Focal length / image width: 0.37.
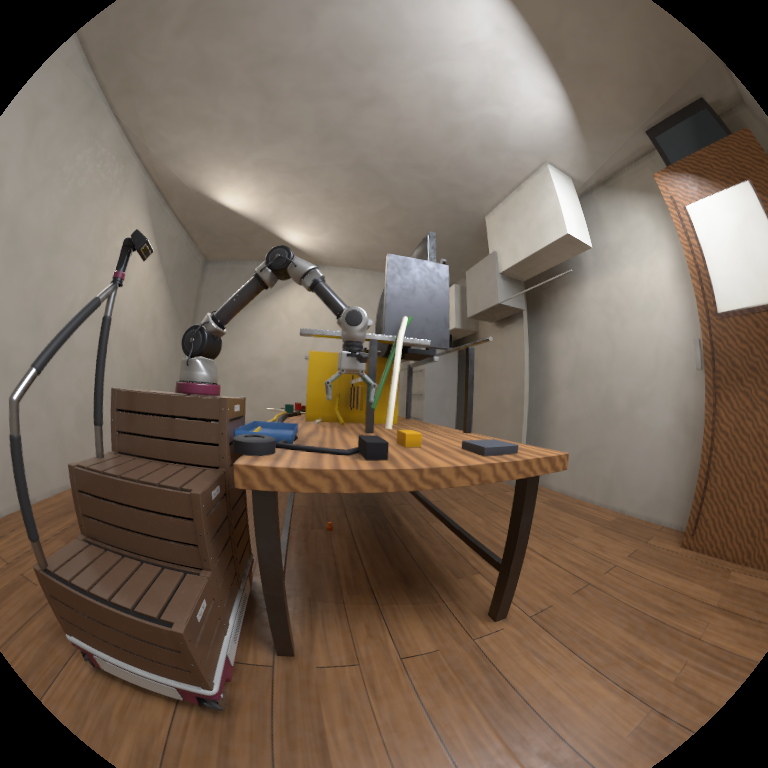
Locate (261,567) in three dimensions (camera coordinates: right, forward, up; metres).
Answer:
(-0.327, 0.593, -0.490)

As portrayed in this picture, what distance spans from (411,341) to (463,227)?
8.374 feet

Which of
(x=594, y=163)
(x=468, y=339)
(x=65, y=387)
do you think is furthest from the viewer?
(x=468, y=339)

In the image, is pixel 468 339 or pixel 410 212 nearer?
pixel 410 212

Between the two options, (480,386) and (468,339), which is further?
(468,339)

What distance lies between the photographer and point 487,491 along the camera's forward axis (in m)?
2.518

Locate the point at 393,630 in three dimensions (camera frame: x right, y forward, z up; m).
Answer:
(0.036, 0.776, -0.928)

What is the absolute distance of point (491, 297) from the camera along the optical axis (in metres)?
2.642

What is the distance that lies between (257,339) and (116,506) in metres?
3.864

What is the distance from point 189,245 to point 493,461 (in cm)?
447.2

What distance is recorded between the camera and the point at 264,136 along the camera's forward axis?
5.167 feet

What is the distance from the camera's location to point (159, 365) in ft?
9.120

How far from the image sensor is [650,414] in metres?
1.448

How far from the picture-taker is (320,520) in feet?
5.847

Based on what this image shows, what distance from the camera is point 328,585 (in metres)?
1.052

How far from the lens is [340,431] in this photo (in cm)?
128.3

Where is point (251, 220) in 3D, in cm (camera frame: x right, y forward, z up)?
(-166.6, 286.3, 205.6)

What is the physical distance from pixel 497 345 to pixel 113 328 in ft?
13.505

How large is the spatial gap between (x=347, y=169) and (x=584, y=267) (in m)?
2.455

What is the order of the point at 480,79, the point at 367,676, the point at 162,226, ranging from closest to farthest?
the point at 367,676, the point at 480,79, the point at 162,226

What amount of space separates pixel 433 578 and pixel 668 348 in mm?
2211

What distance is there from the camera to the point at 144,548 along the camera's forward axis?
1.575ft

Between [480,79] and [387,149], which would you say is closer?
[480,79]
